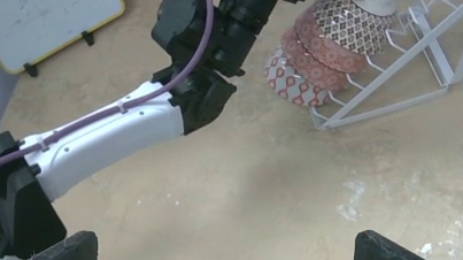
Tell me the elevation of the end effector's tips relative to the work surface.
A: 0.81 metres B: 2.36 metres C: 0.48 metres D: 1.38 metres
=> C
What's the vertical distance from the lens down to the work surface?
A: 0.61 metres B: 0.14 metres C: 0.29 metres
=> A
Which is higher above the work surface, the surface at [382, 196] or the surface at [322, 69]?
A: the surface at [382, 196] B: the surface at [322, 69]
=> B
